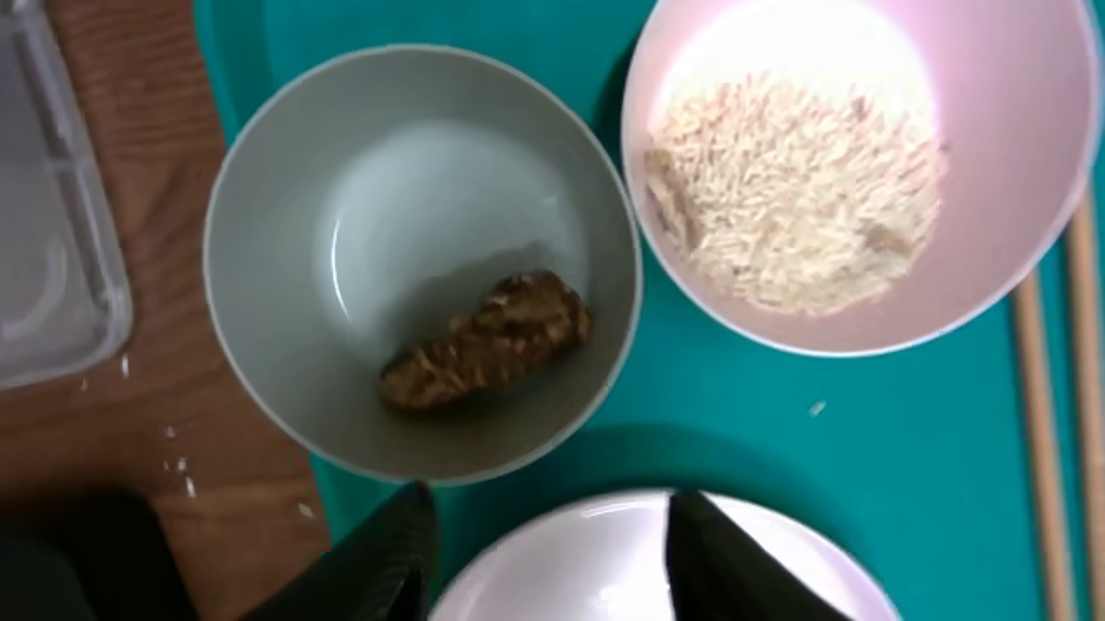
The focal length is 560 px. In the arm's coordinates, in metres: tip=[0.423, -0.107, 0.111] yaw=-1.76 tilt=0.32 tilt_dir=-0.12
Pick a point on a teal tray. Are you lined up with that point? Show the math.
Teal tray: at (895, 471)
Spot straight below the gripper: (556, 389)
Gap right in the picture ≈ 0.126 m
Gap up in the picture ≈ -0.040 m
Picture right, in the arm's axes = (cos(yaw), sin(yaw)) = (cos(-1.76), sin(-1.76)) = (-0.188, -0.982)
Picture up, in the arm's axes = (-sin(yaw), cos(yaw)) = (0.982, -0.188)
Move = gap right × picture right + gap up × picture up = 0.126 × (-0.188, -0.982) + (-0.040) × (0.982, -0.188) = (-0.063, -0.116) m
Target = tip + move = (0.423, -0.107) + (-0.063, -0.116) = (0.360, -0.223) m
Distance to move = √((-0.063)² + (-0.116)²) = 0.132 m
Lined up (within 0.02 m)? 0.132 ≥ 0.02, so no
